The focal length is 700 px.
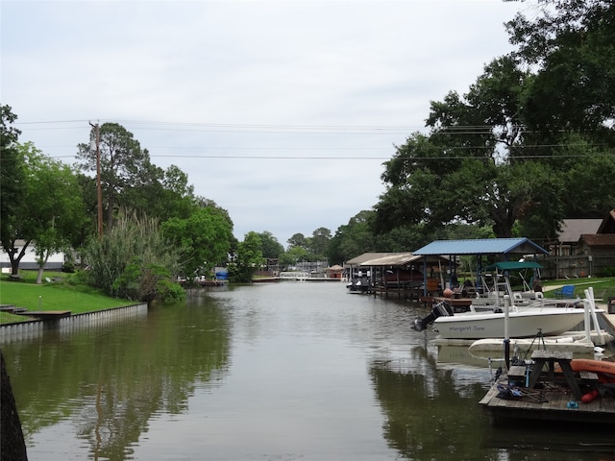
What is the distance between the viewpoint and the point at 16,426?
665 cm

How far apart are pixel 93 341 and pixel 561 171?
35.7 meters

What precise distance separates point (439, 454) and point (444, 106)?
45.0 meters

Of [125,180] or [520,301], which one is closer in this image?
[520,301]

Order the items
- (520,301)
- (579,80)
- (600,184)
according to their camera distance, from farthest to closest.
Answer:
(600,184) > (520,301) > (579,80)

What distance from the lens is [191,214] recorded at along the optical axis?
77188 mm

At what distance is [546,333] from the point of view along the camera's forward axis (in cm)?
2061

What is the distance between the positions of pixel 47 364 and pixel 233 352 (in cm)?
529

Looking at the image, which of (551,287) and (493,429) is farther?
(551,287)

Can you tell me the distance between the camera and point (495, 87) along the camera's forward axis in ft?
156

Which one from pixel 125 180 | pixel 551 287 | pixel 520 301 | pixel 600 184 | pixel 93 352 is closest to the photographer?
pixel 93 352

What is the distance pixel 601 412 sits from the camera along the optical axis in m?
10.4

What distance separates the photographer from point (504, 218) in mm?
47938

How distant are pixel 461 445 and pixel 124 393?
23.7ft

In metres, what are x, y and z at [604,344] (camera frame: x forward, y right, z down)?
(18.81, 8.03, 3.07)

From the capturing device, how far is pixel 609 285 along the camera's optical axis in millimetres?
36469

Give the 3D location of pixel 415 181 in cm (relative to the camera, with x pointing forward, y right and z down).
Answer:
(4834, 750, -337)

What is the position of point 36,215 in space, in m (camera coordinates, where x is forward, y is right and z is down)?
(56.16, -21.88, -1.20)

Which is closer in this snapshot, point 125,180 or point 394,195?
point 394,195

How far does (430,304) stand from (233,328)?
16.1 meters

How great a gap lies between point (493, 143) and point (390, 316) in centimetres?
2201

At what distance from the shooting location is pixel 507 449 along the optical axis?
32.5 feet

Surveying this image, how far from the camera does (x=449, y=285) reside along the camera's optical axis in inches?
1507
